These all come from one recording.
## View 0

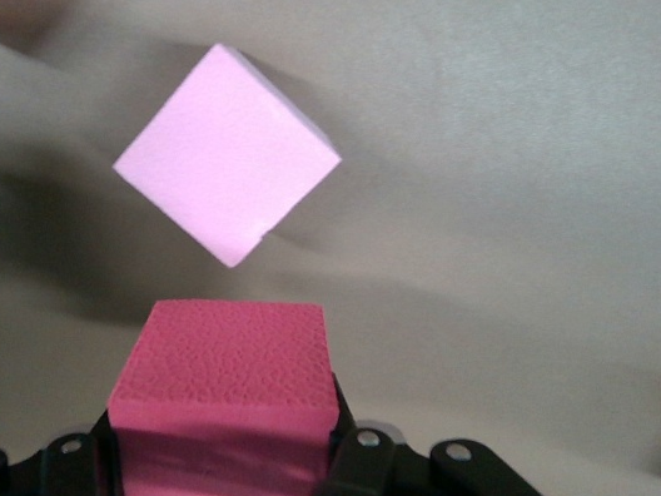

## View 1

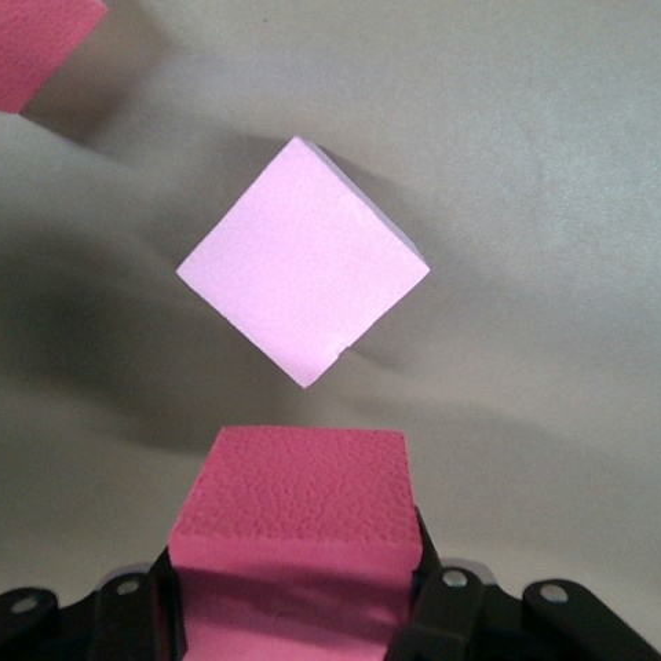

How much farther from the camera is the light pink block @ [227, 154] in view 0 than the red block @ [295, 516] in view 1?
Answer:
4.5cm
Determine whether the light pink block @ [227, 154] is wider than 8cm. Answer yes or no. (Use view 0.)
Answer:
no
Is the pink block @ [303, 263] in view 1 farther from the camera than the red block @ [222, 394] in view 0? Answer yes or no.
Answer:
yes
